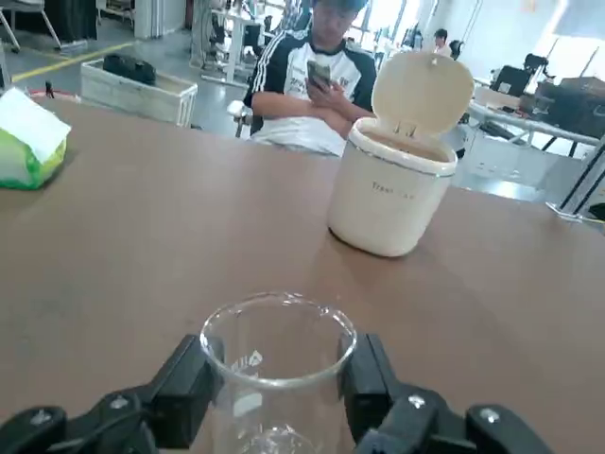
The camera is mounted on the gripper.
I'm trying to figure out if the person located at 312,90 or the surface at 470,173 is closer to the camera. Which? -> The person located at 312,90 is the nearer one.
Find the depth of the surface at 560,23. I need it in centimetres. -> 440 centimetres.
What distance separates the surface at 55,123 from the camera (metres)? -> It's roughly 0.46 metres from the lens.
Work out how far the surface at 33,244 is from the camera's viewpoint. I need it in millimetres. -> 336 millimetres, roughly.
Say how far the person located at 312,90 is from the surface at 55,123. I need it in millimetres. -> Best guess: 912 millimetres.
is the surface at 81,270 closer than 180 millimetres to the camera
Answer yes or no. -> no
